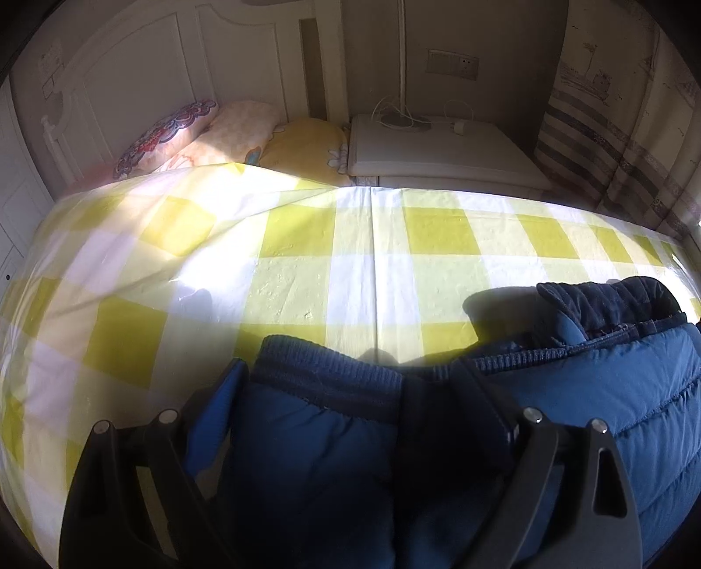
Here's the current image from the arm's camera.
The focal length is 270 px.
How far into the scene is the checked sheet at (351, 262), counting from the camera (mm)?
191 mm.
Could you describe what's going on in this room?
This is a bedroom seen from a gripper, whose two dark jaws reach in at the bottom over a blue padded garment. The garment lies on a bed covered with a yellow and white checked sheet. Behind it are pillows, a white headboard, a pale nightstand and a patterned curtain, with sunlight falling across the bed.
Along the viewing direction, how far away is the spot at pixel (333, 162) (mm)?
582 mm.
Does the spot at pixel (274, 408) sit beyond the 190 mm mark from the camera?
No.
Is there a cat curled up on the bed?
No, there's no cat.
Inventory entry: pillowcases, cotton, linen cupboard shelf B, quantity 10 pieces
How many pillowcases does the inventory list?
10 pieces
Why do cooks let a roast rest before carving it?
Resting helps the meat hold on to its juices when it is cut.
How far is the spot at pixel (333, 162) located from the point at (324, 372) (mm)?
576 mm.
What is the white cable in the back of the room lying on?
The white cable is lying on top of the nightstand.
